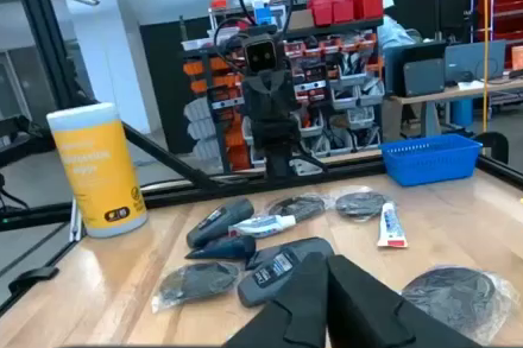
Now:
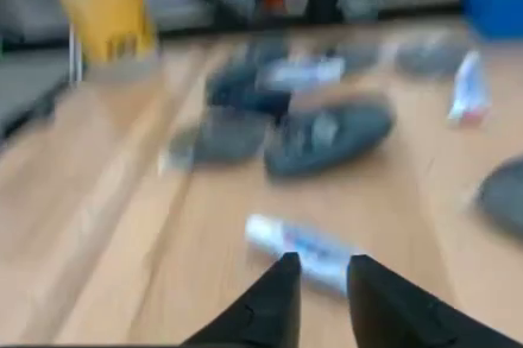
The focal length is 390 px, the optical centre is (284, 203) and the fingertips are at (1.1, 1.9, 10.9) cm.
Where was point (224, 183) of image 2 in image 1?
[207, 315]
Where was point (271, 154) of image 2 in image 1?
[243, 290]
